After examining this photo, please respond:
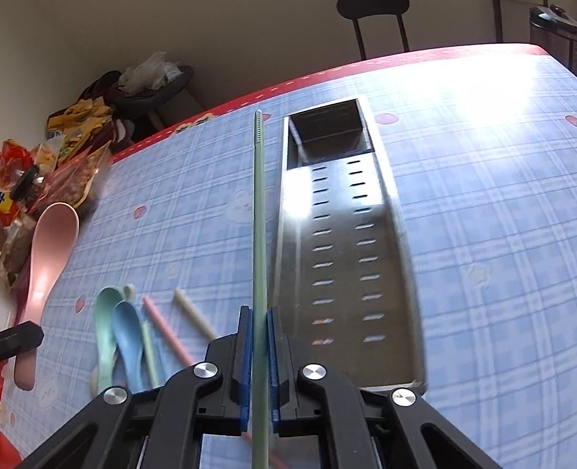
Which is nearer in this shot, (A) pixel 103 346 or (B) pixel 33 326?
(B) pixel 33 326

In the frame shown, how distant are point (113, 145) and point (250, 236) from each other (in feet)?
2.42

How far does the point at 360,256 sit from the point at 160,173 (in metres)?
0.35

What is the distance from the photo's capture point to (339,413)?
6.4cm

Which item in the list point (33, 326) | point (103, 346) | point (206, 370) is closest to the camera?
point (206, 370)

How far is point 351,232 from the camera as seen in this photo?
24.5 centimetres

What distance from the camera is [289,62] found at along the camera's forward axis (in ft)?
3.45

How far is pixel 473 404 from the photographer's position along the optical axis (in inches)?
5.41

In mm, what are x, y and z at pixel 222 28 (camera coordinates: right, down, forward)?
(-236, -811, 918)

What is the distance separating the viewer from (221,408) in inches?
2.67

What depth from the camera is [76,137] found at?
72.9cm

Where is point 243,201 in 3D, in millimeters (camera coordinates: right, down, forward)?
(-50, -37, 317)

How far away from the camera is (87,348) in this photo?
0.27 m

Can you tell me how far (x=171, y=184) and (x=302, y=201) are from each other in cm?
21.7

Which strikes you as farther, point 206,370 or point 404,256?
point 404,256

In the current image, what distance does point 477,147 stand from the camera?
0.25m

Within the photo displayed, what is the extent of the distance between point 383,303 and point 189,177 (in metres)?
0.31

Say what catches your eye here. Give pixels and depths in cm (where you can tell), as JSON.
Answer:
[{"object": "metal utensil tray", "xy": [399, 255], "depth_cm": 17.8}, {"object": "tablecloth", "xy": [520, 207]}, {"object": "green chopstick", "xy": [257, 232]}, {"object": "black stool", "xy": [373, 3], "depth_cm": 70.6}]
